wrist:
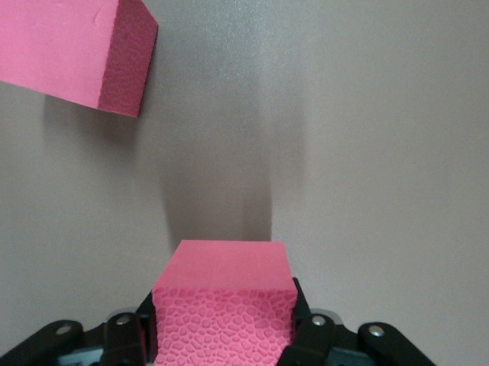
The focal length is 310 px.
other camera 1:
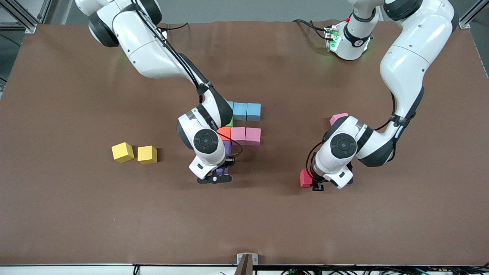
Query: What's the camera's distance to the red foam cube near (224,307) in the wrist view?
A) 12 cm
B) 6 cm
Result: A
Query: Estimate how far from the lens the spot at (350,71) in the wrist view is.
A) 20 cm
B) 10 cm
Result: A
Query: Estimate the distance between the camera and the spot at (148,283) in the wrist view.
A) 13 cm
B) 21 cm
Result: B
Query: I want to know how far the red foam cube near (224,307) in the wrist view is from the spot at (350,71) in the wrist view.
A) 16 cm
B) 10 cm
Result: A
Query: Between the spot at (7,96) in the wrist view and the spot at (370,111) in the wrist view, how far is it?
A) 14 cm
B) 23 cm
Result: B
